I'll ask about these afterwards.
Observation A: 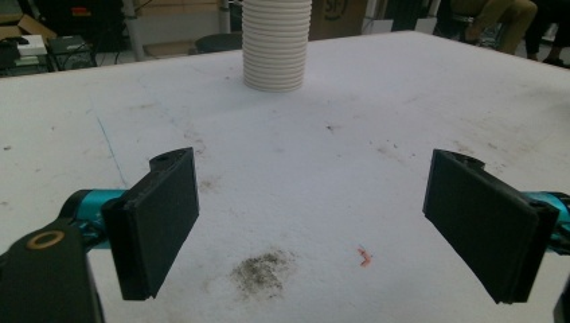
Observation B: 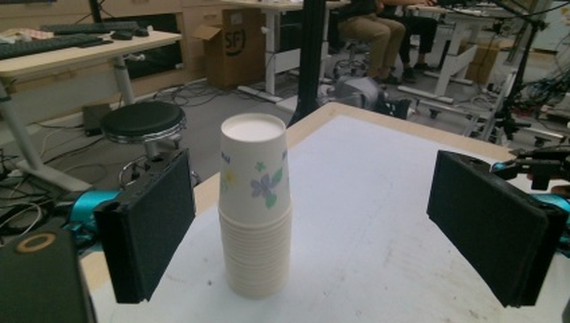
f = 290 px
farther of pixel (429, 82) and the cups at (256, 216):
Pixel (429, 82)
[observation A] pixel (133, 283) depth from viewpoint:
6.9cm
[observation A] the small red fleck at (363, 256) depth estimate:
15.5cm
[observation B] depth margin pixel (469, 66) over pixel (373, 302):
259.6cm
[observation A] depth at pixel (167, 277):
13.7cm
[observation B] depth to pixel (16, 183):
143.9cm
